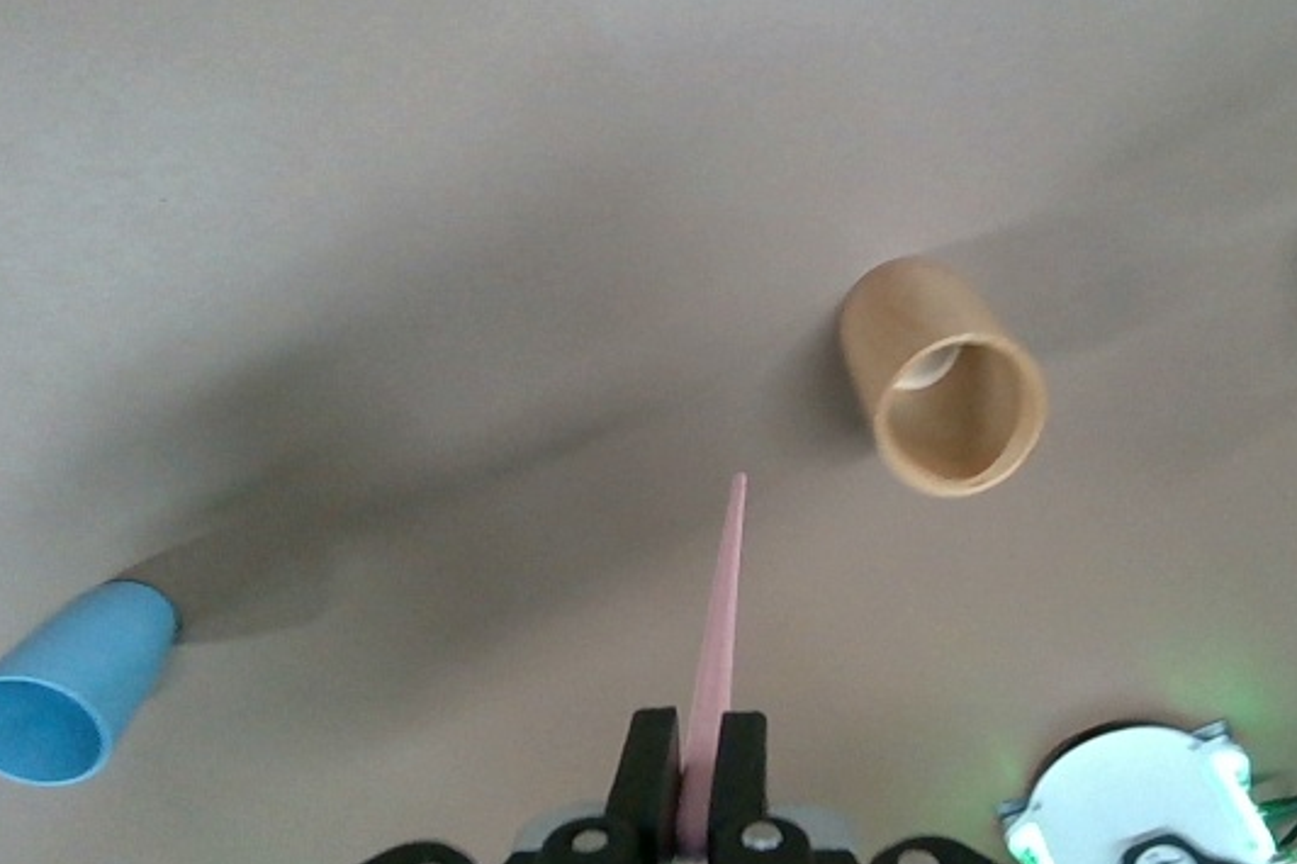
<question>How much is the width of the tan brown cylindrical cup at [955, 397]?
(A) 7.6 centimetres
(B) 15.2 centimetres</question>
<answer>A</answer>
